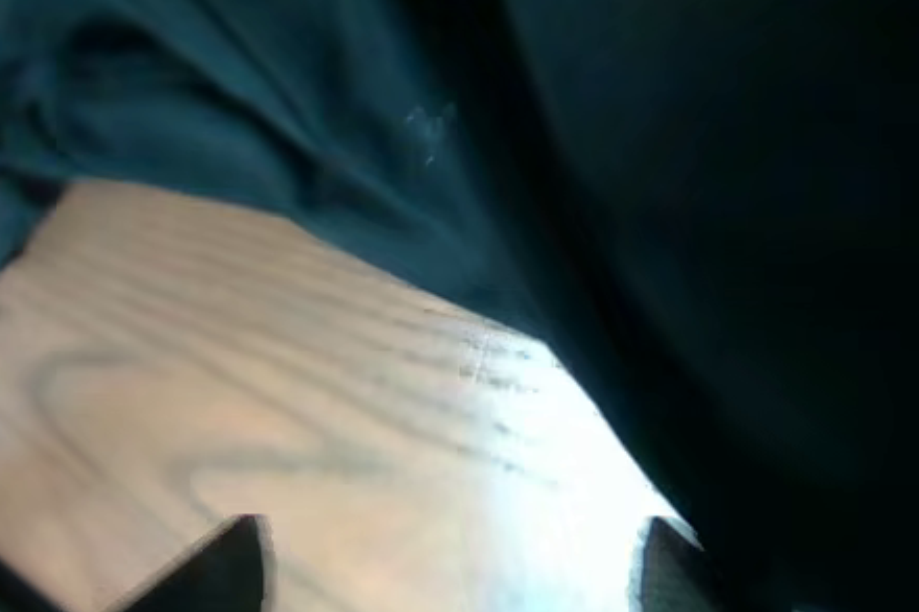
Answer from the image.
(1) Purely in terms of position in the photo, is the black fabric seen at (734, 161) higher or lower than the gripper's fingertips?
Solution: Higher.
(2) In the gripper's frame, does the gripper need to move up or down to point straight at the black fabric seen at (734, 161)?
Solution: Up.
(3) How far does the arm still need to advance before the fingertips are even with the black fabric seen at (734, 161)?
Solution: 24 mm.
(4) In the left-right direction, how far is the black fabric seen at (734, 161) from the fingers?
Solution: 40 mm to the right.
